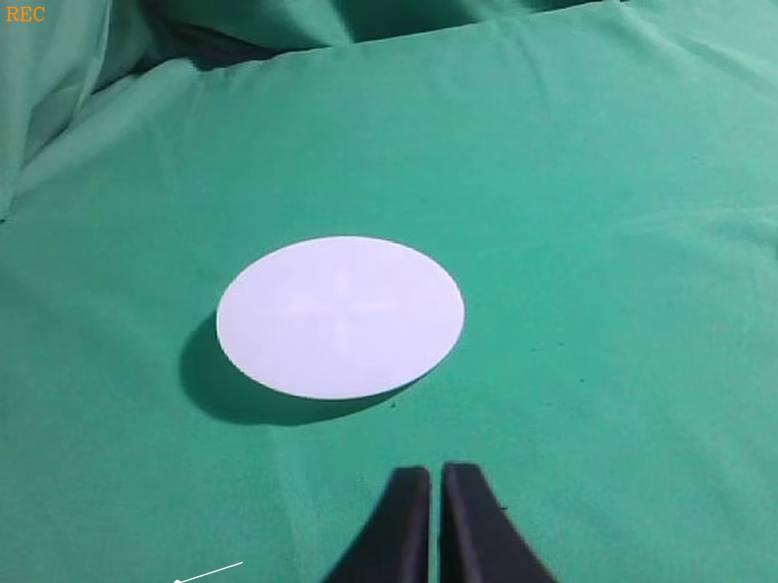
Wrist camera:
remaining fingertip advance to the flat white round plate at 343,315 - 22.8 cm.
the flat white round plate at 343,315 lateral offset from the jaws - 4.3 cm to the left.
